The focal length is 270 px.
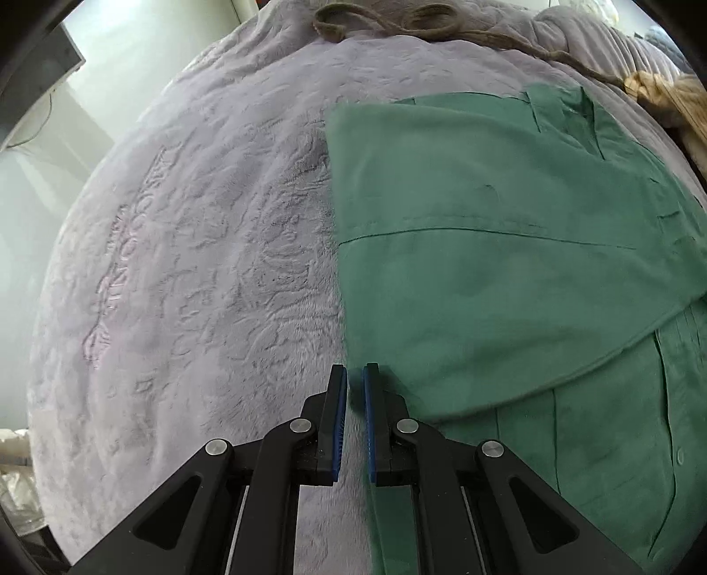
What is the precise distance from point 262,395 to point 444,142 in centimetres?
20.2

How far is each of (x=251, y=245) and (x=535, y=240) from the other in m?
0.18

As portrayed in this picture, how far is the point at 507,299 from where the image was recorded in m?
0.13

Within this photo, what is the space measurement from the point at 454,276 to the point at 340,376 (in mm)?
76

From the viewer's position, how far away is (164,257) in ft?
0.59

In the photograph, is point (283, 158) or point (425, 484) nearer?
point (425, 484)

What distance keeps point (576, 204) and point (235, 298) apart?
0.26m

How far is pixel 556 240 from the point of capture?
14.3 centimetres

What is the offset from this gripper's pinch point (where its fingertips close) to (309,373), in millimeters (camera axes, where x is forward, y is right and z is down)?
(6, -24, 4)

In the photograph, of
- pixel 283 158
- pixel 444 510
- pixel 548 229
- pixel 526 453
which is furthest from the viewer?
pixel 283 158

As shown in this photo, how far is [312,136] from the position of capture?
0.20m

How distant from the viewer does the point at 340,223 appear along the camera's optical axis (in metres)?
0.15

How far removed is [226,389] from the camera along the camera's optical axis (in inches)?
5.42

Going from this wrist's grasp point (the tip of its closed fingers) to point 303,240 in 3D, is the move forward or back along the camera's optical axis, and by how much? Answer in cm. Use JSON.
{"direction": "forward", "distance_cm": 3.2}

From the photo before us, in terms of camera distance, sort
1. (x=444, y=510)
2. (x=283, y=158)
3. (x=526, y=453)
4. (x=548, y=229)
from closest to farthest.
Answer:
(x=444, y=510) → (x=526, y=453) → (x=548, y=229) → (x=283, y=158)

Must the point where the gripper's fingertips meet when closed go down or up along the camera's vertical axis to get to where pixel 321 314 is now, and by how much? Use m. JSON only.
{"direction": "up", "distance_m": 0.027}

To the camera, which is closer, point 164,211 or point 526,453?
point 526,453

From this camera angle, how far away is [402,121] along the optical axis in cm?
17.1

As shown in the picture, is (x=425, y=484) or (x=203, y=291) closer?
(x=425, y=484)

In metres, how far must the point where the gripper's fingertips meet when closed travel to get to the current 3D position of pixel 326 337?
0.02

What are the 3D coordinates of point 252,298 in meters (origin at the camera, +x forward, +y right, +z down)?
(0.154, -0.061, -0.001)

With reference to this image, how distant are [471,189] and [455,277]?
63 millimetres

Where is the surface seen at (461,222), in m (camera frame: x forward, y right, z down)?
(0.143, 0.062, -0.044)

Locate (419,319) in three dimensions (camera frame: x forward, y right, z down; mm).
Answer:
(131, 32, 9)

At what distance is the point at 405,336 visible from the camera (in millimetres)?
131

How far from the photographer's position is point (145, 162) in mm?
238

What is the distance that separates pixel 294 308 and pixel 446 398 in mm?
93
